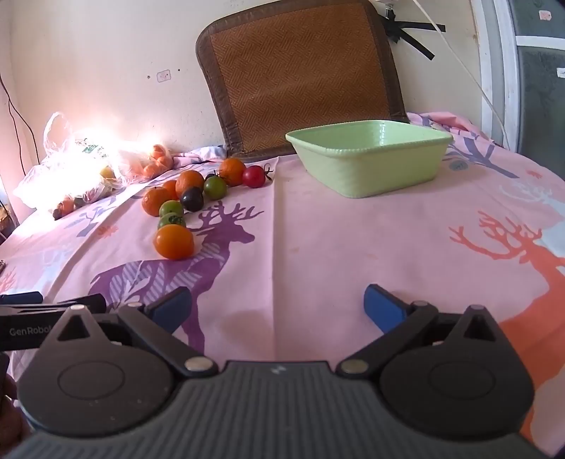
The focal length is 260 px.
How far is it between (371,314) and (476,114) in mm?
644

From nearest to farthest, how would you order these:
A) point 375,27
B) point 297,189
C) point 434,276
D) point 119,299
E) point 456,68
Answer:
point 434,276 < point 119,299 < point 297,189 < point 375,27 < point 456,68

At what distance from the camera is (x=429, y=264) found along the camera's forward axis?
0.516ft

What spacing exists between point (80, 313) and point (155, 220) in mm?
243

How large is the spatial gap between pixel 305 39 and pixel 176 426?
1.830 feet

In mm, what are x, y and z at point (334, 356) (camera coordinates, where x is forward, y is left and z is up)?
(117, -29, -65)

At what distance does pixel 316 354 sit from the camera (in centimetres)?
12.0

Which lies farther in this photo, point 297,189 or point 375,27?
point 375,27

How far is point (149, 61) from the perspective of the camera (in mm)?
456

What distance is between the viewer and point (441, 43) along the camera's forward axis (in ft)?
1.30

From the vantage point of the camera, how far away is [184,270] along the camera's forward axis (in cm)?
19.5

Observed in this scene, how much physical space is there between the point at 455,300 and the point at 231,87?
1.708 feet

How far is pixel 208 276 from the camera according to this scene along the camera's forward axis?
0.18 metres

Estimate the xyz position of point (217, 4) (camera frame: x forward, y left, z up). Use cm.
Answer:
(39.1, 12.1, 45.9)

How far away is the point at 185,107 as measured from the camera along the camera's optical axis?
0.51 meters

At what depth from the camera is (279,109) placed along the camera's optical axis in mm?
494

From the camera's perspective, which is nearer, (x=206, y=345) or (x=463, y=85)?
(x=206, y=345)

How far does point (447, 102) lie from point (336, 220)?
0.50 meters

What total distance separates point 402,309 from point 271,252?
0.393ft

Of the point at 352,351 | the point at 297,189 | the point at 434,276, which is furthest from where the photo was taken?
the point at 297,189

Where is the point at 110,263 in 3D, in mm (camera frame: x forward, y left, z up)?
(221, 163, -37)

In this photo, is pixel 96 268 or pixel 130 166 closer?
pixel 96 268

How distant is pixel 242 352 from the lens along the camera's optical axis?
0.13m
